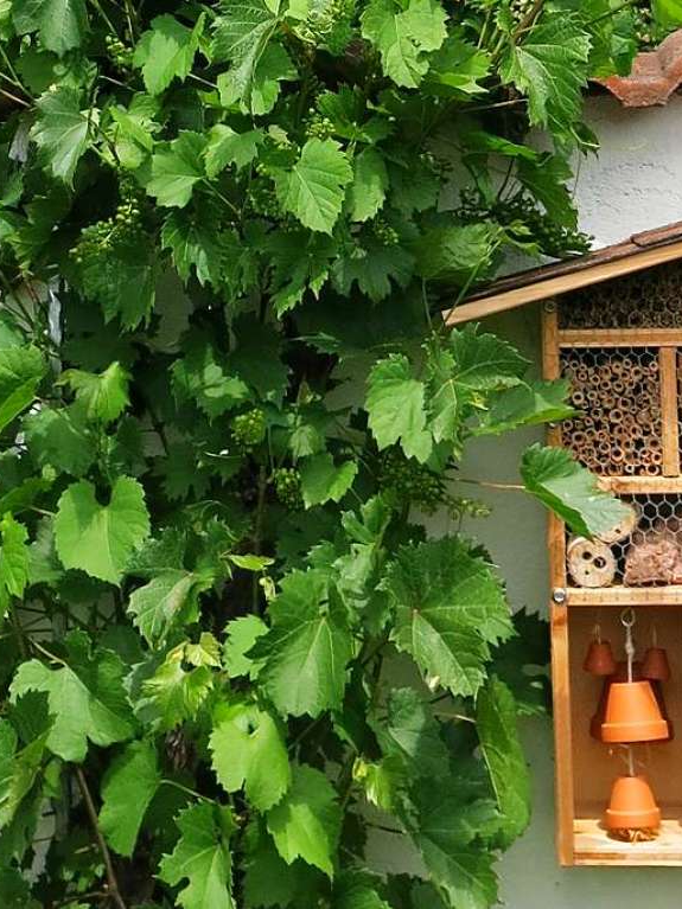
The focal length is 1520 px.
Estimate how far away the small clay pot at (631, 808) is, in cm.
285.4
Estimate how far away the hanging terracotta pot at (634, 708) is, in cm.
288.3
